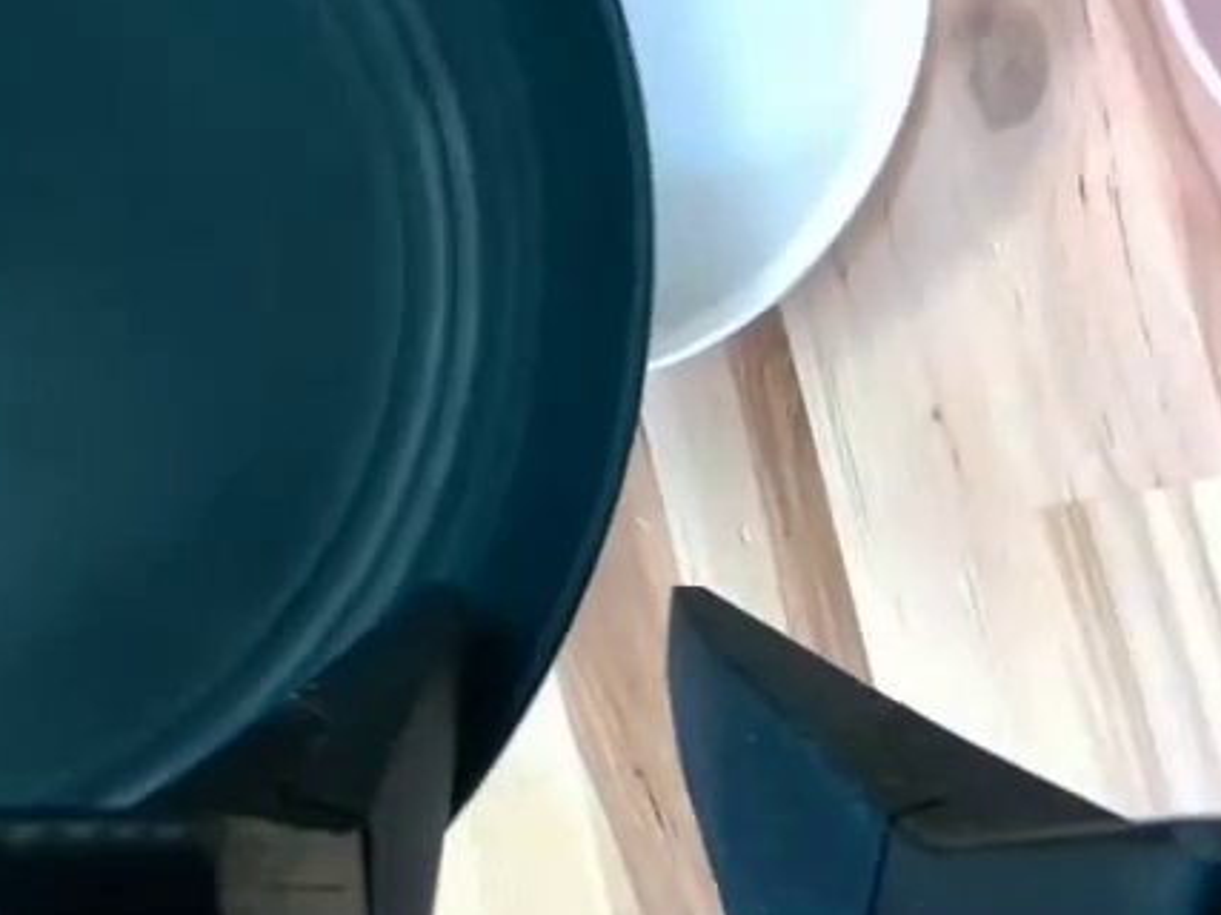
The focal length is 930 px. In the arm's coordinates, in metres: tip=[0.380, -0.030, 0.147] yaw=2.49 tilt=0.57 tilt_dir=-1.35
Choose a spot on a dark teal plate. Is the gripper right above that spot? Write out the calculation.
Dark teal plate: at (110, 247)
Where the gripper would land: (580, 629)
Error right in the image ≈ -0.059 m
Error up in the image ≈ 0.049 m
Image right, in the arm's axes = (cos(yaw), sin(yaw)) = (cos(2.49), sin(2.49)) = (-0.795, 0.606)
Image up, in the arm's axes = (-sin(yaw), cos(yaw)) = (-0.606, -0.795)
Move = error right × image right + error up × image up = -0.059 × (-0.795, 0.606) + 0.049 × (-0.606, -0.795) = (0.017, -0.075) m
New position = tip + move = (0.380, -0.030) + (0.017, -0.075) = (0.397, -0.105) m
Distance to move = √(0.017² + (-0.075)²) = 0.077 m
Lined up (within 0.02 m)? 0.077 ≥ 0.02, so no
